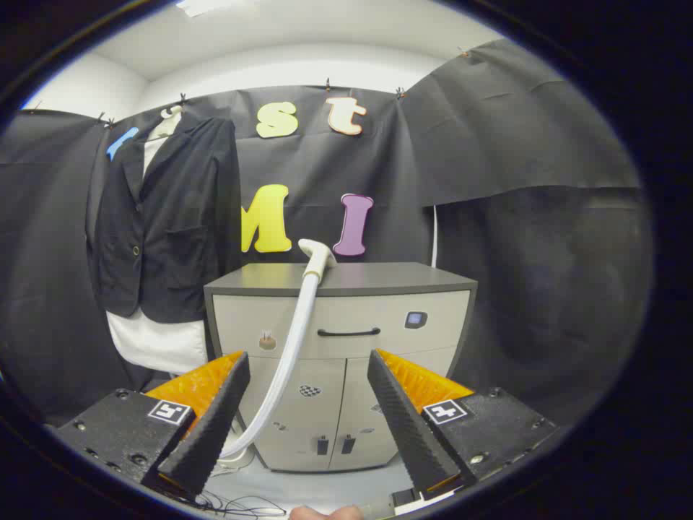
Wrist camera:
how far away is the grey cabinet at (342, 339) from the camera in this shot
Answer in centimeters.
40.4 cm.
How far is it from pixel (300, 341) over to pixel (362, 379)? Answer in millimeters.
221 mm.
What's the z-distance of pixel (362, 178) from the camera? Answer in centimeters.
97.6 cm.
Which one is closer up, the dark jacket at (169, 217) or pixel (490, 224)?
The dark jacket at (169, 217).
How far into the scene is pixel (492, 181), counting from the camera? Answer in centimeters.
58.8 cm.
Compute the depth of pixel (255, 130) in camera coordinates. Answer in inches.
32.9 in.
